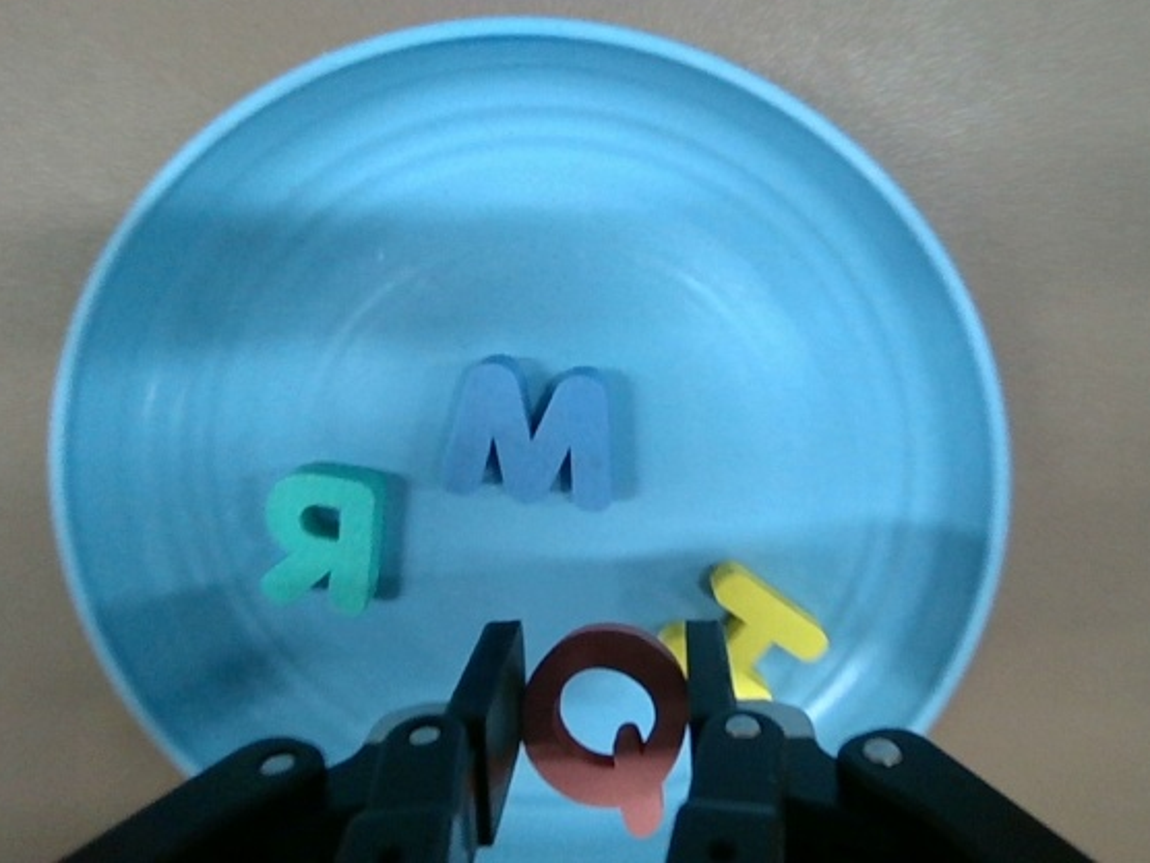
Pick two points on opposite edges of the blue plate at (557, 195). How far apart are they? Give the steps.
Actual size ≈ 18.9 cm
Edges: (55, 403), (996, 372)
Size in the image = sqrt((996 - 55)^2 + (403 - 372)^2) = 942 px
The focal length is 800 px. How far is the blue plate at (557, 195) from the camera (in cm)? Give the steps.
Depth = focal length * actual size / size in the image = 800 * 18.9 / 942 = 16.1 cm
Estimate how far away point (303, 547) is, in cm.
18.1
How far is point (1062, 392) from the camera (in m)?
0.187
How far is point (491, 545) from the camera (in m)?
0.187
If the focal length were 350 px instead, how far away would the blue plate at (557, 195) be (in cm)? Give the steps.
Depth = focal length * actual size / size in the image = 350 * 18.9 / 942 = 7.0 cm
